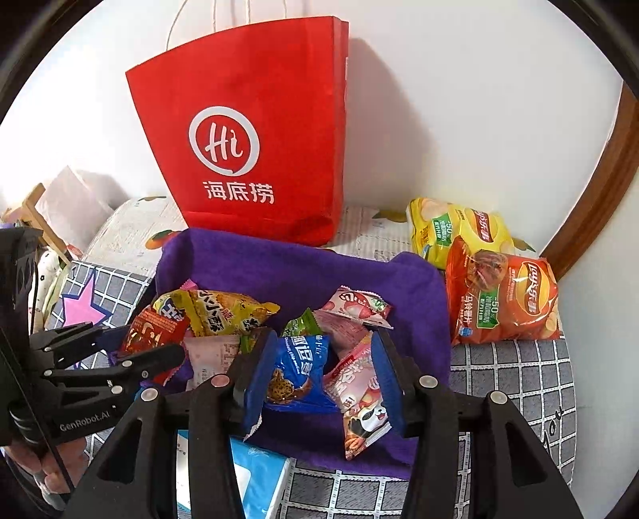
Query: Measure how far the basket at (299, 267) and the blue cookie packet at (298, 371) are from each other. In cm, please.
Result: Somewhere around 14.3 centimetres.
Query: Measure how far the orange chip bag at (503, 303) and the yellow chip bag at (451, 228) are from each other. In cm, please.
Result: Somewhere around 11.4 centimetres.
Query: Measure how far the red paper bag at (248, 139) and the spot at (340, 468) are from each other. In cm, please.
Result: Somewhere around 29.8 centimetres.
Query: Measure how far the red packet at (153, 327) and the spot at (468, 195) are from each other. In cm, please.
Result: Somewhere around 44.0 centimetres.
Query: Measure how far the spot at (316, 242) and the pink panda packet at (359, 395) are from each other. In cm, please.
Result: Somewhere around 20.3 centimetres.
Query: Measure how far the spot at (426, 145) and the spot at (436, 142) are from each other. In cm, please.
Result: Somewhere around 1.6 centimetres.
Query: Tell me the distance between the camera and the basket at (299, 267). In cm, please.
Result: Estimated at 28.5 centimetres.
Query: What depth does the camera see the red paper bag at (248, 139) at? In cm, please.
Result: Roughly 20.2 centimetres from the viewpoint.
